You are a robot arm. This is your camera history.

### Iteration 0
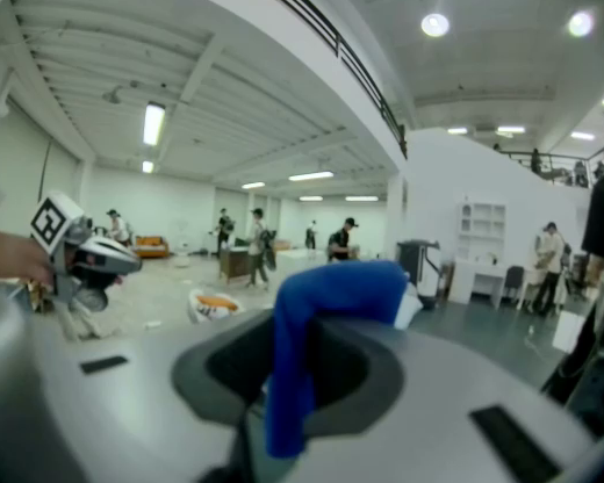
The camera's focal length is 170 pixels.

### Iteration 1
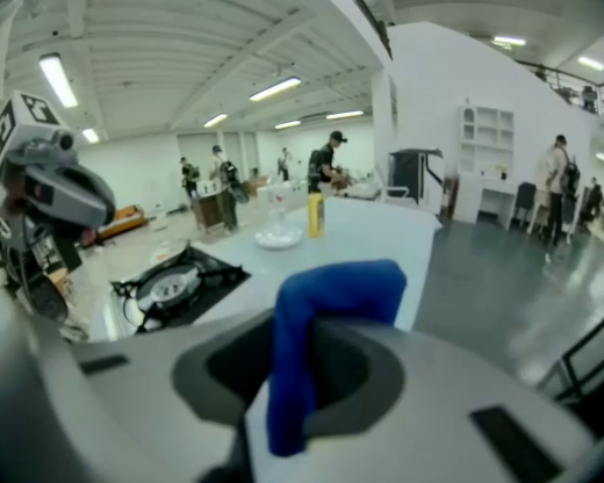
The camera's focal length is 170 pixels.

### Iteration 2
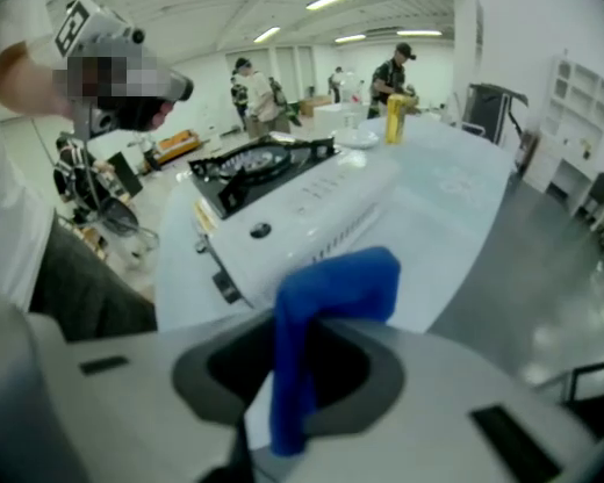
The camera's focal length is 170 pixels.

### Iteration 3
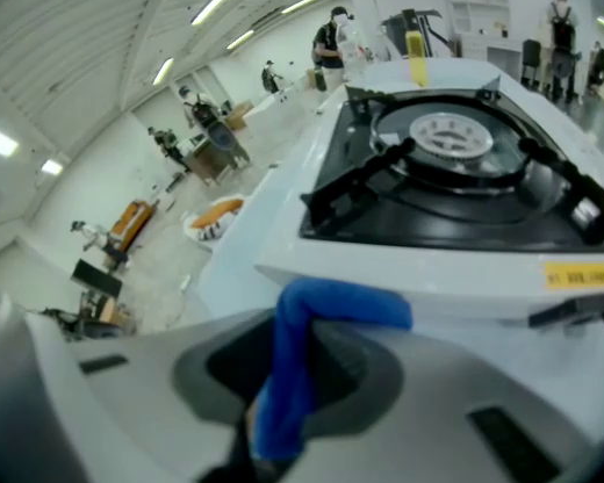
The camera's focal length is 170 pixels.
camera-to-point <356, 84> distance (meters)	0.41
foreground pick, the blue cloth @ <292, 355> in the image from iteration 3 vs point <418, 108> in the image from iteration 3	blue cloth @ <292, 355> in the image from iteration 3
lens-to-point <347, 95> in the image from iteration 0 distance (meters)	1.31
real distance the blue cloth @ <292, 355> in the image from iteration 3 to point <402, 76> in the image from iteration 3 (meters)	0.73
